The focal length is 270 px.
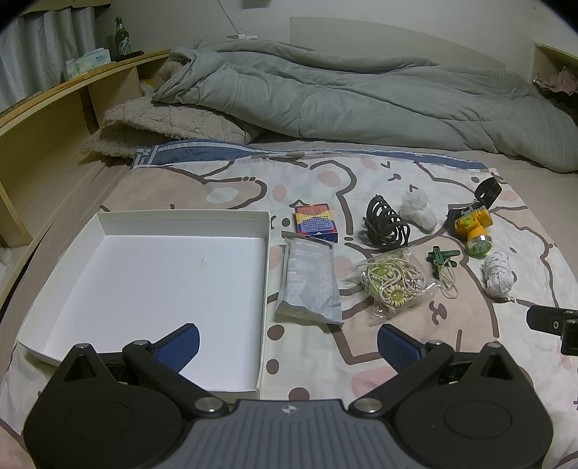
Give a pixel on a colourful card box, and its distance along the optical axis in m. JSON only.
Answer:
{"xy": [315, 222], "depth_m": 0.428}

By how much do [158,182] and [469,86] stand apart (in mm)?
1186

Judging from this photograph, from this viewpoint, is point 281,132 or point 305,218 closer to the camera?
point 305,218

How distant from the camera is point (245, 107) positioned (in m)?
0.620

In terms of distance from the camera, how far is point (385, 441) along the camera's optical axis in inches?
1.81

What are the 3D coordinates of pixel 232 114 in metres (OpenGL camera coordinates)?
(-0.152, 0.406, -0.647)

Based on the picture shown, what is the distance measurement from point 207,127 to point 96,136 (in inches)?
14.36

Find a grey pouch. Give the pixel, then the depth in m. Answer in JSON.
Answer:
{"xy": [309, 278], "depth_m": 0.335}

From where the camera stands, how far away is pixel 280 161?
1.835ft

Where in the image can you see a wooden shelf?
(72, 94)

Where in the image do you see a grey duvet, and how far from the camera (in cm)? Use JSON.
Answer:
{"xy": [343, 94], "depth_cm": 68.4}

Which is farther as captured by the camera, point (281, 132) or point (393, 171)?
point (281, 132)

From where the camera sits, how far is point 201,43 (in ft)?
2.279

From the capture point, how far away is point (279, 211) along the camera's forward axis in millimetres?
480

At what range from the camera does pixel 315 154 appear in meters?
0.549

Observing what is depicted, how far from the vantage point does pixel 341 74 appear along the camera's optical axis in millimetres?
741

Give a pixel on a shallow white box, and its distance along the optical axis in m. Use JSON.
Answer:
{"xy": [108, 224], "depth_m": 0.399}

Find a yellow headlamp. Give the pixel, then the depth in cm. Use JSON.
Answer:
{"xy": [473, 226], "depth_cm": 37.6}

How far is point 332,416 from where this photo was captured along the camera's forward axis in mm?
56

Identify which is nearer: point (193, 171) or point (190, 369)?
point (190, 369)

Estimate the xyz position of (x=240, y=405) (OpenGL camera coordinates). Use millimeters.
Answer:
(-12, -35, -59)

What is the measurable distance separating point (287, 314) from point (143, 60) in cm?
109.3

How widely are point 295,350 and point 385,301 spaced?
0.394ft
